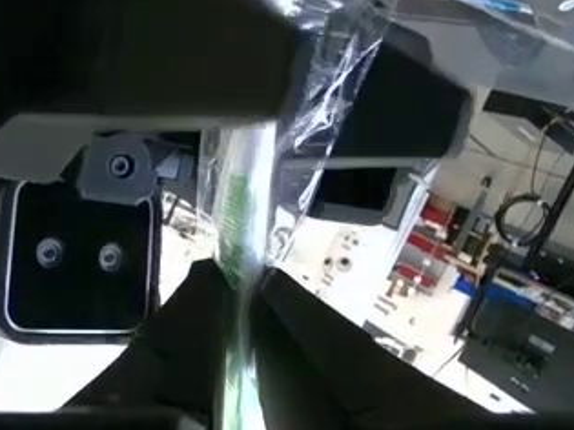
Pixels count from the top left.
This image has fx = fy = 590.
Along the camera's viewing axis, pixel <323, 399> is 68 millimeters out.
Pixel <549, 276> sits 3277 millimeters from the camera.
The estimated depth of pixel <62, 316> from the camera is 158 millimeters.
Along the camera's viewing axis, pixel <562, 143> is 3474 millimeters out.
